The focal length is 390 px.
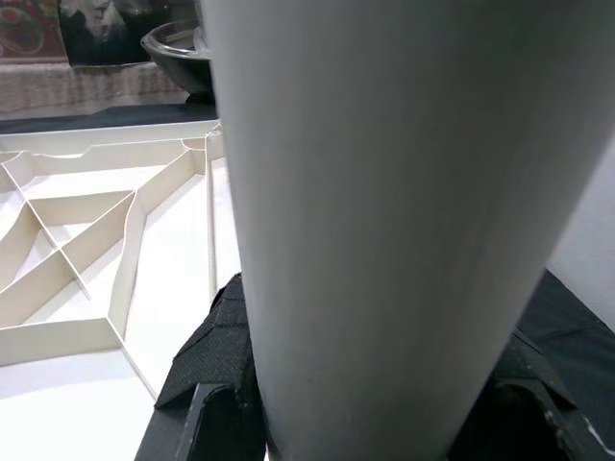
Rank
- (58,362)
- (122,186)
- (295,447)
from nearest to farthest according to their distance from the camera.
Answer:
(295,447), (58,362), (122,186)

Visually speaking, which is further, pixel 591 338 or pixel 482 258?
pixel 591 338

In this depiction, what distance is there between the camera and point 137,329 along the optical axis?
0.275m

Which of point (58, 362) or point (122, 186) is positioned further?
point (122, 186)

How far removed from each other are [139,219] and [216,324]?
0.318 m

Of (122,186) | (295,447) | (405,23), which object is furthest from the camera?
(122,186)

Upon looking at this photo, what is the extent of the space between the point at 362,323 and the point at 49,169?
47.9 cm

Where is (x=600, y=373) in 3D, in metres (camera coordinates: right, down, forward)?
(0.211, 0.107, 0.276)

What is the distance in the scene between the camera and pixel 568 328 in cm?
30.4

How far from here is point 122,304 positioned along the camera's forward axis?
28.4 centimetres

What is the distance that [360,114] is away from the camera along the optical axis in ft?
0.137

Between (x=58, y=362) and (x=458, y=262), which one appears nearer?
(x=458, y=262)

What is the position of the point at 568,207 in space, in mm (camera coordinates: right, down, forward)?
(35, -2, 51)

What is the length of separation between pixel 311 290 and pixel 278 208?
0.013m

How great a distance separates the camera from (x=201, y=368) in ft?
0.205

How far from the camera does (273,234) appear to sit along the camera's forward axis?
0.053 meters

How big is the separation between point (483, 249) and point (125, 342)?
27.2cm

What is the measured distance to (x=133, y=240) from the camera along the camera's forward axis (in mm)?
331

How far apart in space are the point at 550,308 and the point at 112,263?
1.189 feet

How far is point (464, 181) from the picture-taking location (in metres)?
0.044

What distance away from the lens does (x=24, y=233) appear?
0.329 metres

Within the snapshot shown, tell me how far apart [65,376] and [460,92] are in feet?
0.944

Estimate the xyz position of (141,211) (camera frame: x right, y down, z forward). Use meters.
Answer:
(-0.153, -0.012, 0.363)
